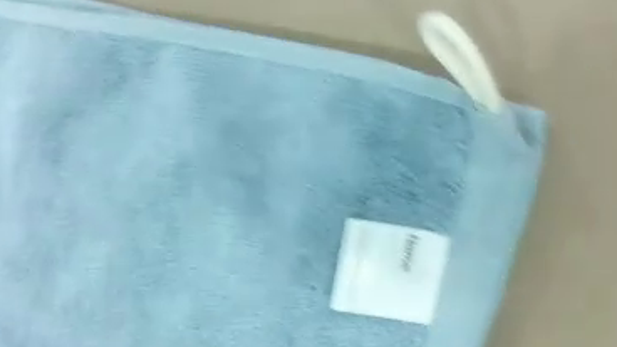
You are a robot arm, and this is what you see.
(1) Does the small white label at (391, 265) measure less than 48 millimetres from side to side? Write 1 for yes and 0 for no.
Solution: 1
(2) Give an estimate of the distance between the small white label at (391, 265) and the towel at (93, 195). A rough figure will do. Don't use digits.
Solution: One hundred sixteen millimetres
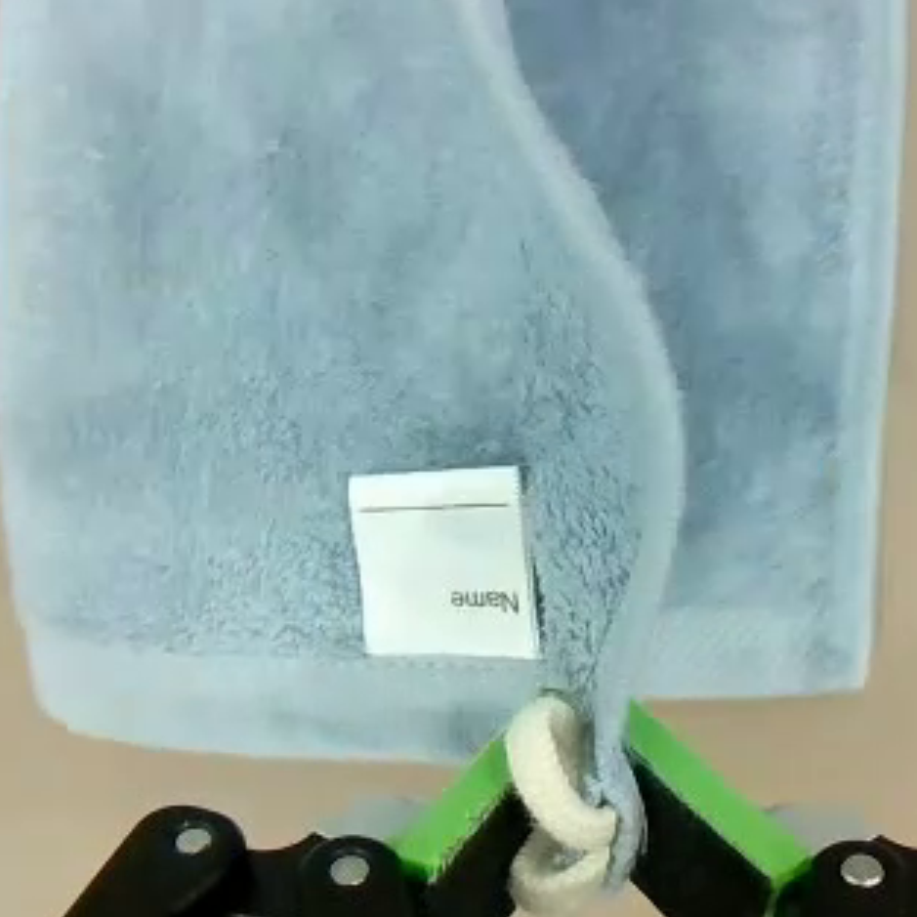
(3) Give an estimate of the distance between the small white label at (443, 558) and the towel at (449, 77). A rough figure will do. Don't use digits.
Solution: Ninety millimetres
